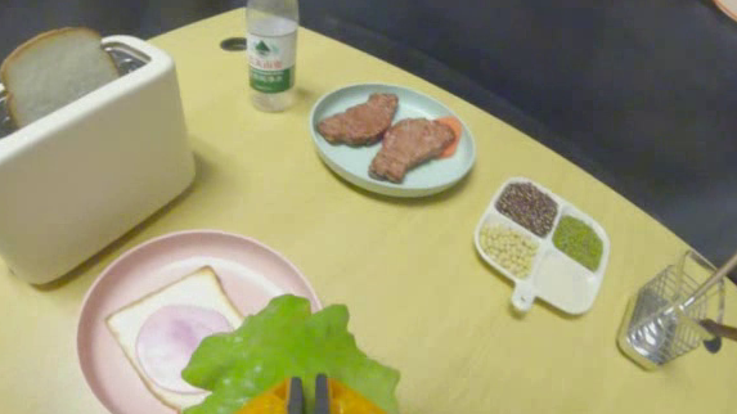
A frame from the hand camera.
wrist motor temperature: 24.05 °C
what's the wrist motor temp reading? 24.05 °C
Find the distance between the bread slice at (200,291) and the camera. Approximately 308 mm.
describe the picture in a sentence A gripper is near a leafy green piece on a yellow table set with a toaster, a pink plate of bread and a pinkish round slice, a plate of meat, a water bottle, a divided dish and a wire basket.
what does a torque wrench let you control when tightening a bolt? the torque applied
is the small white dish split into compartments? yes, it is
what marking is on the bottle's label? It has a green tree or mountain-like logo with some lettering on a white and green label.
